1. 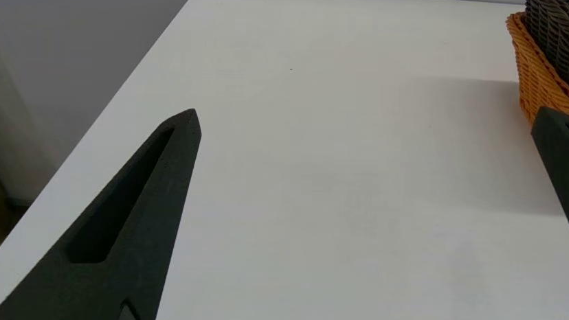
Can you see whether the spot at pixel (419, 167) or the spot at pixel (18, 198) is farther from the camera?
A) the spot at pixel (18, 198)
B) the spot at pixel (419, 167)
A)
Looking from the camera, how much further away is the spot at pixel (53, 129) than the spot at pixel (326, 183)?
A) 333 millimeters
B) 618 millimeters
B)
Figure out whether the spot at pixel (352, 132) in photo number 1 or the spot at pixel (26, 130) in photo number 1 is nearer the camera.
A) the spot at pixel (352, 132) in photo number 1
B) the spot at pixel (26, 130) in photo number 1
A)
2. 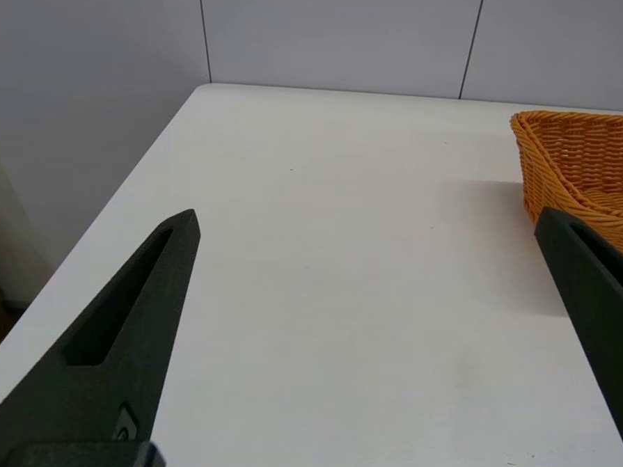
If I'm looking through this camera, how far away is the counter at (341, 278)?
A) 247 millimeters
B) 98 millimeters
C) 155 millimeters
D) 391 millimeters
D)
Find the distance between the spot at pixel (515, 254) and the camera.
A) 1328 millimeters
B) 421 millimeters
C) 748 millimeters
B)
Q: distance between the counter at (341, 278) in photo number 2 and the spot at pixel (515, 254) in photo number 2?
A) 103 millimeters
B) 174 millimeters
B)
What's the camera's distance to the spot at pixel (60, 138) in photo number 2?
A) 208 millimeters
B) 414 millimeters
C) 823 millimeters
C)
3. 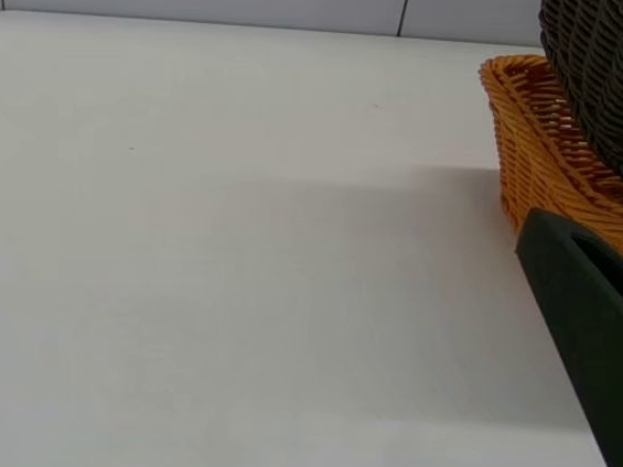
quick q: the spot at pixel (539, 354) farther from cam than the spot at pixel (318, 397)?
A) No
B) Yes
B)
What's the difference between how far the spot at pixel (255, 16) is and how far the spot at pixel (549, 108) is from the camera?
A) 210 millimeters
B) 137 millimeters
A)
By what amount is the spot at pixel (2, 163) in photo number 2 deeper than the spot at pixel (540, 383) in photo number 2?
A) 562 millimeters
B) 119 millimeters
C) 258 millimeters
A)
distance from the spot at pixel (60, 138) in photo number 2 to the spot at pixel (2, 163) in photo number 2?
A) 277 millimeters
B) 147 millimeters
B)
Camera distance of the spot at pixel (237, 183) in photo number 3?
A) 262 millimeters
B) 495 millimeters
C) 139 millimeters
B)
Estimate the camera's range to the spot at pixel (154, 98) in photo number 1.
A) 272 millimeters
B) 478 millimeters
B)
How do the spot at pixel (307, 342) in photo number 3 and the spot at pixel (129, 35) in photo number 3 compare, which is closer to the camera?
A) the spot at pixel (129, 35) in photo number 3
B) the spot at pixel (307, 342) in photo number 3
B)
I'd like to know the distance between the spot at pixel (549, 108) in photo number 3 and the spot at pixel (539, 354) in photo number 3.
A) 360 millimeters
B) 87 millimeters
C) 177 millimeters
C)
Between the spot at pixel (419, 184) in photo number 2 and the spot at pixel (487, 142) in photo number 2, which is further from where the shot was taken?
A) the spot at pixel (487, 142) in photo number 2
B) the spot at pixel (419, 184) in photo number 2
A)
